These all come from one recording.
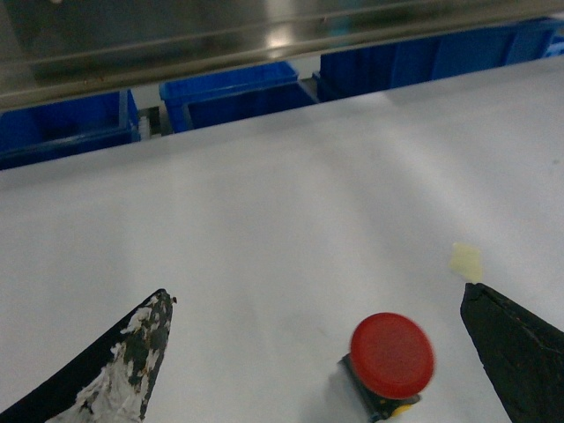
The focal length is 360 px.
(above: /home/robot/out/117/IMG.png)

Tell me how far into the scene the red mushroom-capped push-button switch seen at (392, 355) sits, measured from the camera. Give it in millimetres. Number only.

160

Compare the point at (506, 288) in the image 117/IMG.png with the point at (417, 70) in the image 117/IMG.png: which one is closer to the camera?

point at (506, 288) in the image 117/IMG.png

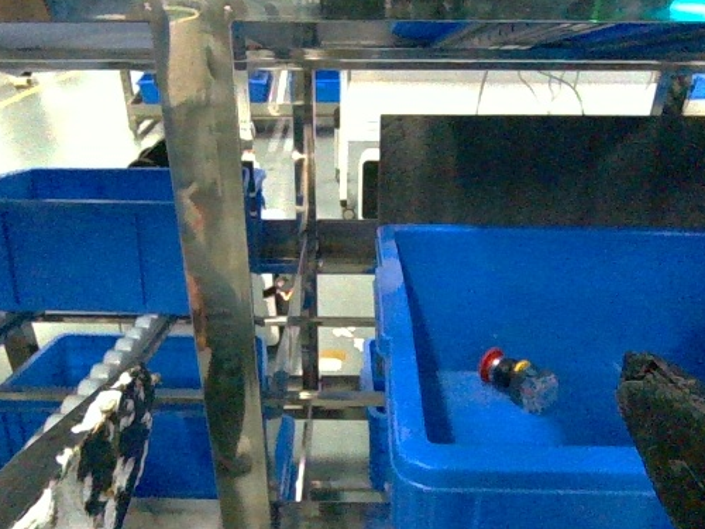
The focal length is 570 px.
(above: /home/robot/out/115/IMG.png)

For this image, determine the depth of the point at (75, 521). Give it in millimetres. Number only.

76

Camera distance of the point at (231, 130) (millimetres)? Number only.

273

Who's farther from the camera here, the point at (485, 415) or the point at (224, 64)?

point at (485, 415)

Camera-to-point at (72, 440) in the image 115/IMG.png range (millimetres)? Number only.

77

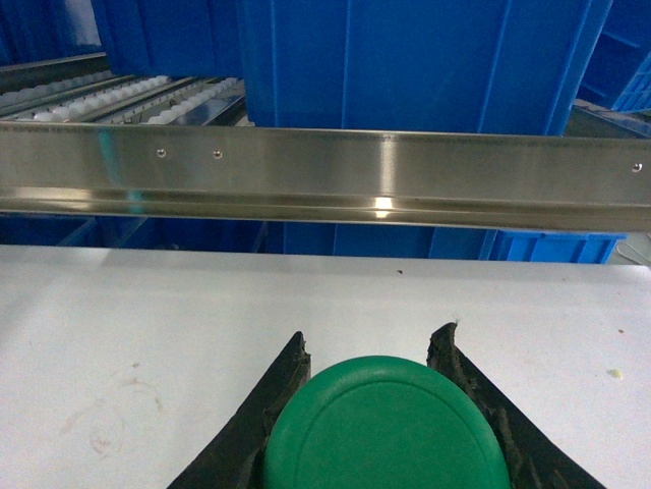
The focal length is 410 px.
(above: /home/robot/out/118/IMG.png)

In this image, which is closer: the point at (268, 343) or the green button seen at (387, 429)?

green button seen at (387, 429)

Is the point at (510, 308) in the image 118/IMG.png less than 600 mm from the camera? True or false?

True

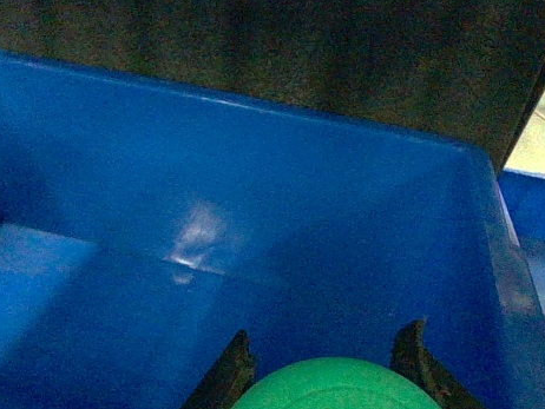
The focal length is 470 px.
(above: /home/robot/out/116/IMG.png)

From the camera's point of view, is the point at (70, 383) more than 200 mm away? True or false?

True

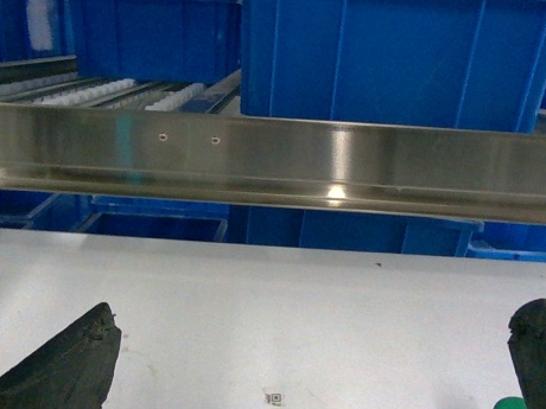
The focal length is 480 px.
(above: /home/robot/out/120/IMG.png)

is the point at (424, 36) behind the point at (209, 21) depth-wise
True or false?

False

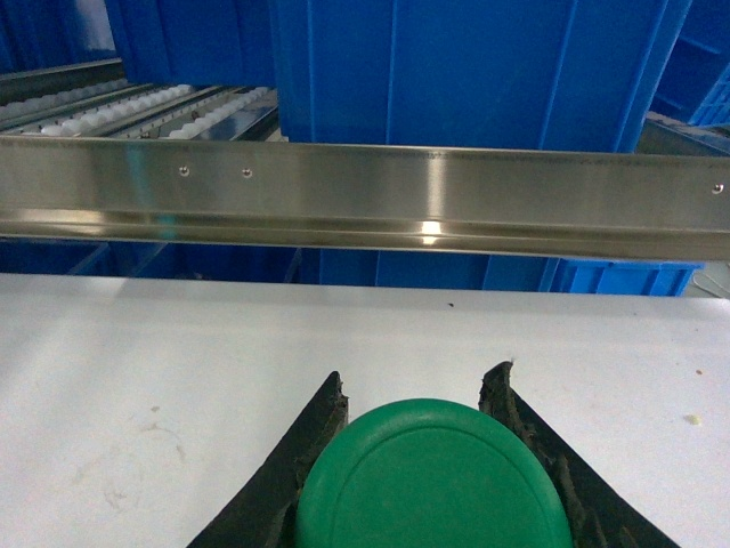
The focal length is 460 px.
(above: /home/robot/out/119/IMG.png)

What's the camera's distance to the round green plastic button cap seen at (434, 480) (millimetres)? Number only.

67

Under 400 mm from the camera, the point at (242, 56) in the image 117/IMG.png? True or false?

True

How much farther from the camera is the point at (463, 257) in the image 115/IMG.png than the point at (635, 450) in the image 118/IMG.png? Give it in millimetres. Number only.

236

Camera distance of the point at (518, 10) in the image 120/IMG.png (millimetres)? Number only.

464

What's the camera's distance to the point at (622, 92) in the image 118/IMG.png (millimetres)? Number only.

582

